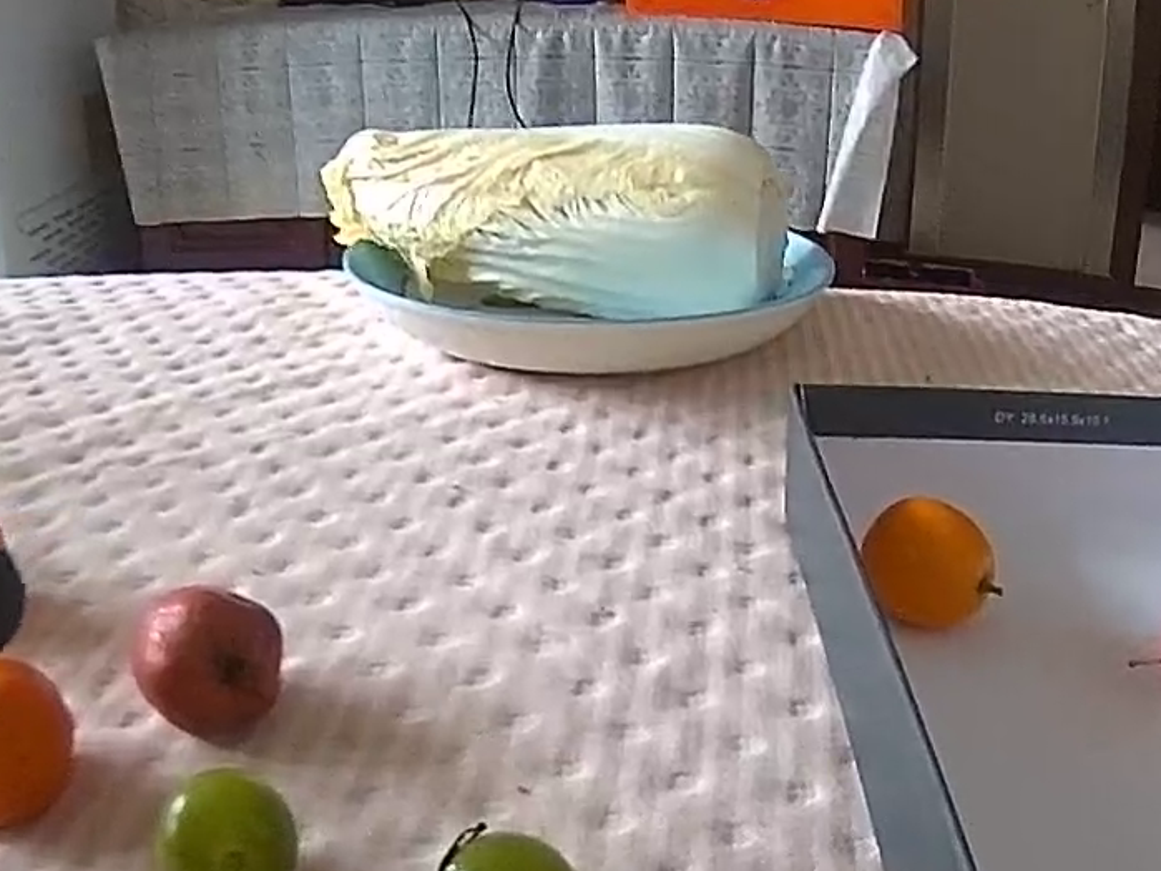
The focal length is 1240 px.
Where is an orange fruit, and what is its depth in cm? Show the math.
Pixel: (925, 564)
Edge pixels: (896, 498), (959, 626)
Span in pixels = sqrt((959 - 896)^2 + (626 - 498)^2) = 143 px
Actual span ≈ 3.5 cm
Depth = focal length * actual span / span in pixels = 1240 * 3.5 / 143 = 30.3 cm
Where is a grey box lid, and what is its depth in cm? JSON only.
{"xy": [889, 685], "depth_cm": 21.8}
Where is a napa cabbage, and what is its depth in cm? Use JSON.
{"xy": [565, 228], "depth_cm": 46.5}
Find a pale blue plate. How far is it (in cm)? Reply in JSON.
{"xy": [590, 344], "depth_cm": 43.0}
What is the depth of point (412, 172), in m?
0.496
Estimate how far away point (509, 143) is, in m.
0.483
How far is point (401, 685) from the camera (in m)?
0.289
